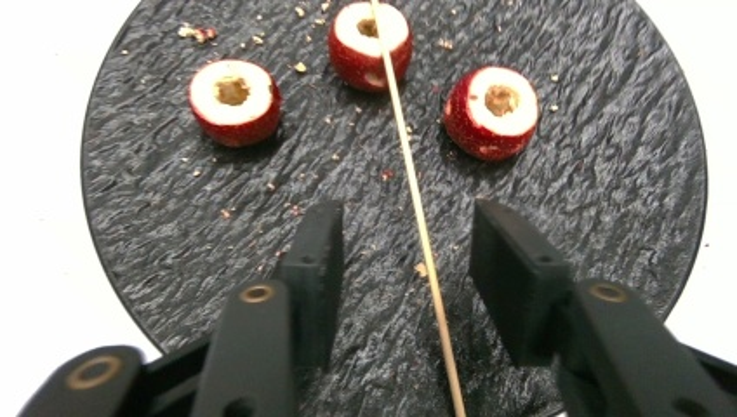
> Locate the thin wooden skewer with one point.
421,218
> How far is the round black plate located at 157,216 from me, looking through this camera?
about 11.9 cm
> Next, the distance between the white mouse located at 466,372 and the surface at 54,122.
not in the image
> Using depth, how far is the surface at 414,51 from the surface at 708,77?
about 12.9 cm
